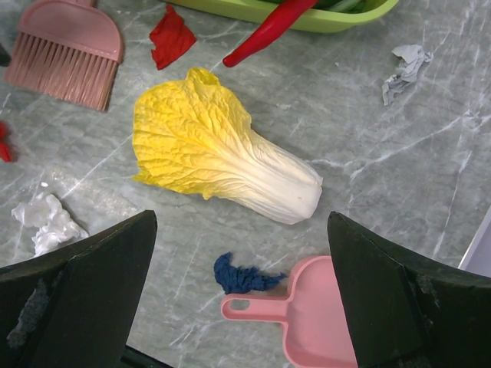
1. Please estimate how far the thin pink brush lies ahead of the gripper tips along its pointing axis.
25.9cm
2. Please estimate how far the red scrap located at (173, 38) lies ahead of the gripper tips along its pointing axis.
28.2cm
3. Please estimate how far the pink dustpan located at (309, 313) lies ahead of the gripper tips along its pointing axis.
3.5cm
4. Please estimate how far the yellow toy cabbage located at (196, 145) lies ahead of the gripper tips along its pointing axis.
12.3cm
5. What's the horizontal offset of the thin pink brush from the tool tip in this view?
Left by 21.5cm
6. how far left-right is the yellow toy cabbage relative to the hand
Left by 4.6cm
